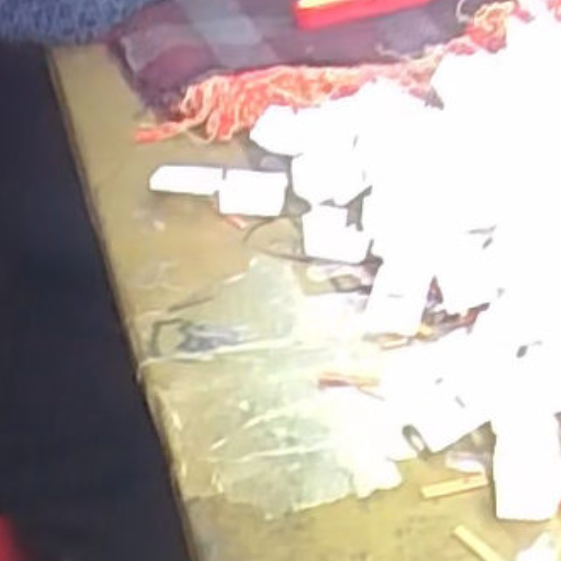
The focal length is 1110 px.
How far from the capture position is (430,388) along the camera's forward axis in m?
0.376

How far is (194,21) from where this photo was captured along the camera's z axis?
569mm

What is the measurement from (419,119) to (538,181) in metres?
0.065

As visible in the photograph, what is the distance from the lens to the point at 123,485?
28.25 inches

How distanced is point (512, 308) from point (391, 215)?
0.257 ft

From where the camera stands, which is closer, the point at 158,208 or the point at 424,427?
the point at 424,427

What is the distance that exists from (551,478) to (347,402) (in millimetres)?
73

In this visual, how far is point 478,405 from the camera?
0.361 metres

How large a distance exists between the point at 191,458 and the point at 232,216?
139 millimetres

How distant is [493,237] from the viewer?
0.437 metres

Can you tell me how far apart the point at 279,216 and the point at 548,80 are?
15.0 centimetres

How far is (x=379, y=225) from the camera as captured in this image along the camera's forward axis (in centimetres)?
44.7

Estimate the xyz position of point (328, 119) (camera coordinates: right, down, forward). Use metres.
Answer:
(0.021, -0.068, 0.480)

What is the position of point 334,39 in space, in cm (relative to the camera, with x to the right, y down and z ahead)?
(2.6, -11.8, 55.7)

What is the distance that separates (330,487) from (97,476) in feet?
1.347

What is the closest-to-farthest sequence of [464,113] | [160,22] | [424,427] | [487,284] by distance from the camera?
[424,427], [487,284], [464,113], [160,22]

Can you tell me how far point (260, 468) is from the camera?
1.132ft

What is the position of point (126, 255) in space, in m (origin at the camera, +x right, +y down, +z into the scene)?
(-0.061, -0.010, 0.441)

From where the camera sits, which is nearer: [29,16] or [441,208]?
[441,208]

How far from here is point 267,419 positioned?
36.3 cm

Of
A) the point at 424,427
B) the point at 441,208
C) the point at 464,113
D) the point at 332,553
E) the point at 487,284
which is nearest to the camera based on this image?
the point at 332,553

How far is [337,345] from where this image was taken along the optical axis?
1.298 feet

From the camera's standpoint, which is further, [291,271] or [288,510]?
[291,271]
